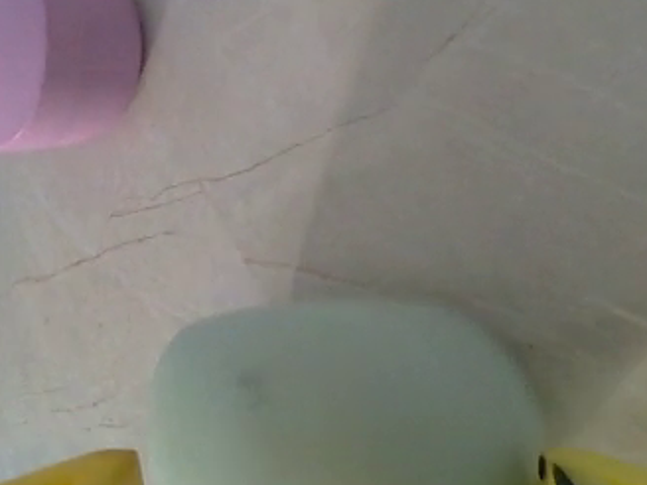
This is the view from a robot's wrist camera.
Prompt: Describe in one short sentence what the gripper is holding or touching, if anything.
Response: A pale green, rounded object is between the yellow fingers, though it isn't clear whether they are gripping it firmly.

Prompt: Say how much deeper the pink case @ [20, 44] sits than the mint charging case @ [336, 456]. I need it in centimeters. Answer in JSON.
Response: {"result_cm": 3.9}

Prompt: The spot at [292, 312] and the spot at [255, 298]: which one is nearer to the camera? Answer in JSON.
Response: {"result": "spot at [292, 312]"}

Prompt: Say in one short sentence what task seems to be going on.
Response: The gripper seems to be picking up or placing a smooth, rounded object on a marble-like surface.

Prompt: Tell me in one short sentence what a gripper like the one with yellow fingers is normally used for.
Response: It is normally used for grasping and moving objects.

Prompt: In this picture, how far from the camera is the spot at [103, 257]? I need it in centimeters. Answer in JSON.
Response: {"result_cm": 16.7}

